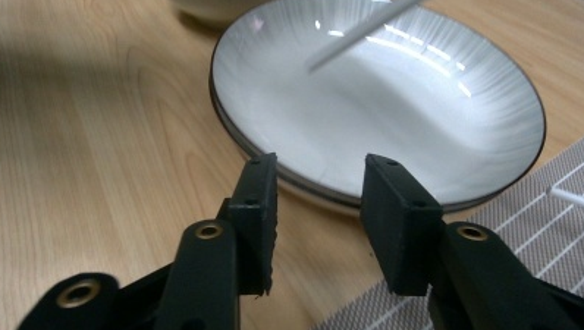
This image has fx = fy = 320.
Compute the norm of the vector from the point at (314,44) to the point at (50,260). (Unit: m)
As the crow flies, the point at (314,44) to the point at (50,260) is 0.201 m.
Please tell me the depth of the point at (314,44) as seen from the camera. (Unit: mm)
Along the camera's viewing axis, the point at (314,44) is 231 mm out.
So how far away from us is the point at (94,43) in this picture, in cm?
Along the camera's viewing axis, the point at (94,43) is 23.6 cm out.
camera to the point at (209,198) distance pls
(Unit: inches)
The range from the camera to the point at (209,198) is 6.4 in.
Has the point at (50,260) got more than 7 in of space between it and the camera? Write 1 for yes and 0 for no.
0
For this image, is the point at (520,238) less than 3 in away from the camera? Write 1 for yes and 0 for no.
0
